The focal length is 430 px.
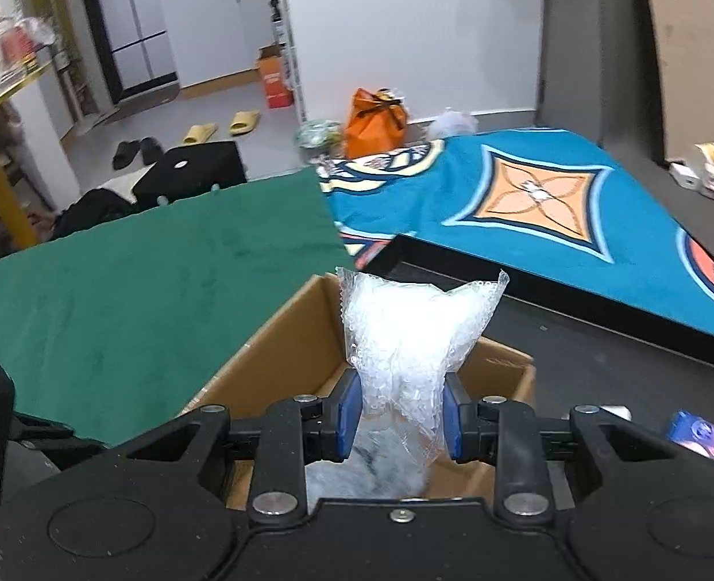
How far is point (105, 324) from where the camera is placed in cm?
44.2

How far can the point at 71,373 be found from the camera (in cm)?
39.6

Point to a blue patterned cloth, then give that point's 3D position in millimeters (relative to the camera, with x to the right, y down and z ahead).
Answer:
(534, 196), at (213, -114, 478)

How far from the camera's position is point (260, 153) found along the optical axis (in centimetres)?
165.9

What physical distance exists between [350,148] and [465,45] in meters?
0.574

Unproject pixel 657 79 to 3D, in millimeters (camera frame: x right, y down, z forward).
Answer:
(473, -338, 497)

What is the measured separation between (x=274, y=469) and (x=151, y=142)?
6.912 feet

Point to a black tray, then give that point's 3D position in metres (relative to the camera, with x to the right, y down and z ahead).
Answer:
(591, 358), at (0.192, 0.058, 0.313)

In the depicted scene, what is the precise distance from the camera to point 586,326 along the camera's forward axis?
1.096 feet

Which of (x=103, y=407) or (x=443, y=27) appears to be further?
(x=443, y=27)

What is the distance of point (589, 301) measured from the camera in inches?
12.74

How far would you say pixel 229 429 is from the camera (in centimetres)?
8.9

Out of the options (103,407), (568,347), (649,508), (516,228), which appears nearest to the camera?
(649,508)

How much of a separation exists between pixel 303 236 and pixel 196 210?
190mm

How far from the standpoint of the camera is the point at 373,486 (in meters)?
0.216

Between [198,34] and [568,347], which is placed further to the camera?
[198,34]

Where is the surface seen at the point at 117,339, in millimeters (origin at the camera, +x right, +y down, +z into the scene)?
(-269, 56, 423)

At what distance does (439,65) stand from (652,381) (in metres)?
1.397

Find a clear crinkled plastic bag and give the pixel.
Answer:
(412, 334)

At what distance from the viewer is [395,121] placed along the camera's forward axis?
1290 millimetres
